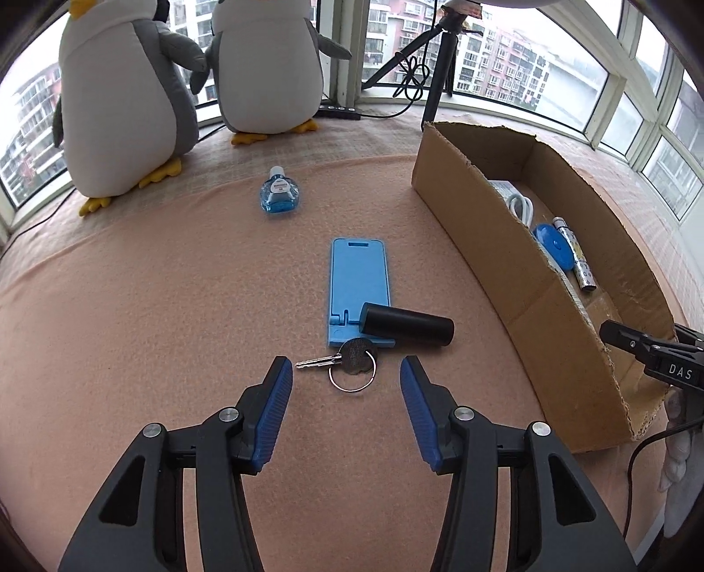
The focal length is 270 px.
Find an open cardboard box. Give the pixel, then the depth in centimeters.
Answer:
(519, 282), 12.5 centimeters

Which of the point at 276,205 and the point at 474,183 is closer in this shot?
the point at 474,183

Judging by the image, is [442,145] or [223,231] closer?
[442,145]

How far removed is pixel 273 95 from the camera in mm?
212

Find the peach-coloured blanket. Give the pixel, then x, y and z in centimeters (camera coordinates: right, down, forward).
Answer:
(154, 299), at (-12.5, 0.5, 14.4)

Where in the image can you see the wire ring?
(353, 379)

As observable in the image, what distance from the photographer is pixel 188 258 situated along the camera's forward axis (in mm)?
163

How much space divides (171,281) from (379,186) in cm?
17.4

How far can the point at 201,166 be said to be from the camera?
0.746ft

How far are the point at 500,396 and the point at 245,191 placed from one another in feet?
0.767

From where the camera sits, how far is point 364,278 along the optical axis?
158mm

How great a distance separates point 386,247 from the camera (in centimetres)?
17.7

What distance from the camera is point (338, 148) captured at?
24.9cm

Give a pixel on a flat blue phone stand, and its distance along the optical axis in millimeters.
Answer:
[359, 282], 156 millimeters

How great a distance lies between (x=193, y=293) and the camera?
5.89 inches

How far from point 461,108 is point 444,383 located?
0.464m

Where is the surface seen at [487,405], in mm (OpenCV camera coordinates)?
(77, 62, 124)

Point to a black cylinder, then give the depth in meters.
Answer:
(407,328), 0.132 meters

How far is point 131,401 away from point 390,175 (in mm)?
257

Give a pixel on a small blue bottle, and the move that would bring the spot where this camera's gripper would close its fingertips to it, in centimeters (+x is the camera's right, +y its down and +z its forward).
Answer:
[280, 194], offset (-4.6, -10.3, 4.6)

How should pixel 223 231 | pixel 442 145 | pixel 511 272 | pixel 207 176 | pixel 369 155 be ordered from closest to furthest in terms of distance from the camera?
pixel 511 272 < pixel 442 145 < pixel 223 231 < pixel 207 176 < pixel 369 155

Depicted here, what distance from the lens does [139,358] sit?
124 millimetres

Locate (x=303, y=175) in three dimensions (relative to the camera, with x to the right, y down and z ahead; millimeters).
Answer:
(-37, -100, 214)
